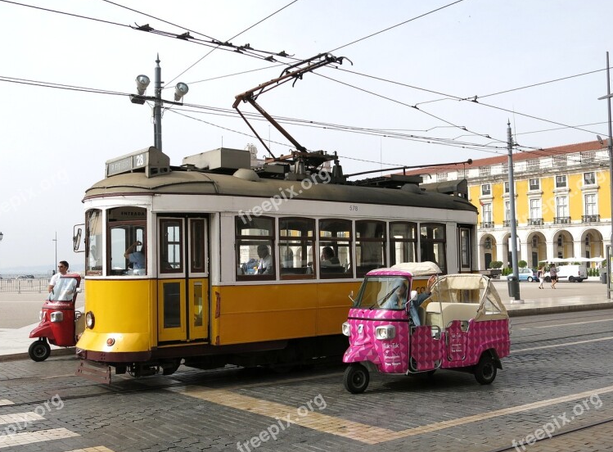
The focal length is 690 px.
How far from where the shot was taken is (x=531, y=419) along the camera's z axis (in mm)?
8209

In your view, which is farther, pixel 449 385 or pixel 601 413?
pixel 449 385

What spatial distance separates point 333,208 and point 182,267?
3.13 m

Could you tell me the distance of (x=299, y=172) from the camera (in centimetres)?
1297

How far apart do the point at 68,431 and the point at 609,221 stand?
76.1 meters

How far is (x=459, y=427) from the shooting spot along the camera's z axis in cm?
780

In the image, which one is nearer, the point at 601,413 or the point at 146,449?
the point at 146,449

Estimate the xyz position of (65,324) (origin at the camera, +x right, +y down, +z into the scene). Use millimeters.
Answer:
(-4837, 1976, 13754)

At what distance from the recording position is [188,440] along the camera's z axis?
7.38 m

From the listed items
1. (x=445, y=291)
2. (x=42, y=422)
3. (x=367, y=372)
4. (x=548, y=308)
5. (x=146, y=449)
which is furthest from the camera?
(x=548, y=308)

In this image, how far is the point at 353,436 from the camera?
295 inches

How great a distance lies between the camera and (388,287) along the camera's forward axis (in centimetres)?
1028

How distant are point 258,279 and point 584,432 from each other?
5504mm

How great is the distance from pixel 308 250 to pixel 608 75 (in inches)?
912

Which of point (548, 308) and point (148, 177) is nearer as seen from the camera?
point (148, 177)

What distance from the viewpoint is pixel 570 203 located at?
80.0 meters

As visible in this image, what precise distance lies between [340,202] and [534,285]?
4767cm

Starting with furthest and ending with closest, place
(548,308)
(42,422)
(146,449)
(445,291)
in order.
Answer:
(548,308) → (445,291) → (42,422) → (146,449)

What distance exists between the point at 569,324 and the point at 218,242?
554 inches

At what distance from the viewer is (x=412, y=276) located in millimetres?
10316

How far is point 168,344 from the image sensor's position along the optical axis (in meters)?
10.3

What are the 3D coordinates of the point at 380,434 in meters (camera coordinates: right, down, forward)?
(0.81, 2.28, 7.53)

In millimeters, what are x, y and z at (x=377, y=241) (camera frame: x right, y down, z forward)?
(1357, 289, 13118)
